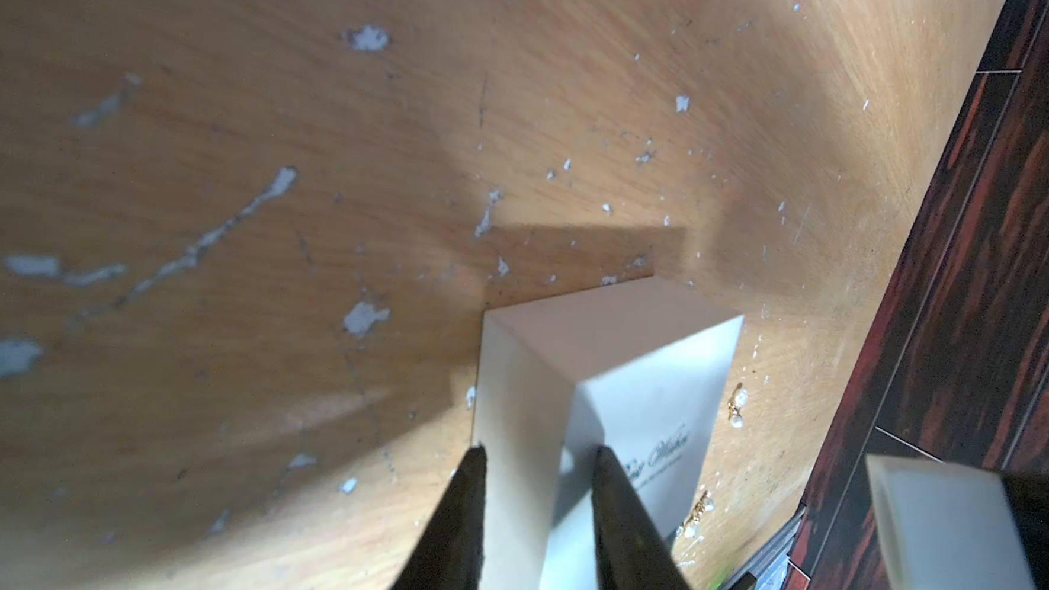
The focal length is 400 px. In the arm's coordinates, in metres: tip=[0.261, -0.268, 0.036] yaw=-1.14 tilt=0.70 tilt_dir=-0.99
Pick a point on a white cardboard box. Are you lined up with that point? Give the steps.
White cardboard box: at (605, 365)
Spot straight below the gripper: (525, 462)
Error right in the picture ~ 0.015 m
Error up in the picture ~ 0.024 m
Picture right, in the arm's axes = (cos(yaw), sin(yaw)) = (cos(-1.14), sin(-1.14)) = (0.418, -0.909)
Picture up, in the arm's axes = (-sin(yaw), cos(yaw)) = (0.909, 0.418)
Move = error right * picture right + error up * picture up = 0.015 * (0.418, -0.909) + 0.024 * (0.909, 0.418) = (0.028, -0.004) m
Target = tip + move = (0.261, -0.268) + (0.028, -0.004) = (0.289, -0.272) m
Distance to move = sqrt(0.028**2 + (-0.004)**2) = 0.028 m
Lined up (within 0.02 m)? 0.028 >= 0.02, so no
